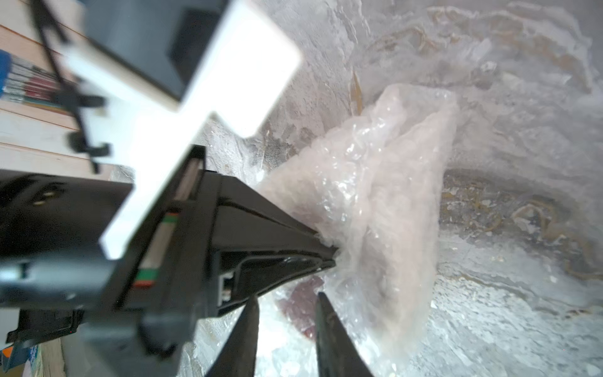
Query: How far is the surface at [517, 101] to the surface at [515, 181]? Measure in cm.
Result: ~5.5 cm
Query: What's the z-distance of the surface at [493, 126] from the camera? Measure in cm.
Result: ~15.8 cm
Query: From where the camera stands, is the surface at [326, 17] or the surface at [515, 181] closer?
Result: the surface at [515, 181]
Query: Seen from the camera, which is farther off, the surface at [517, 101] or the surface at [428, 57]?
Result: the surface at [428, 57]
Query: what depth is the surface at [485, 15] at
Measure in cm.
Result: ~16.9 cm
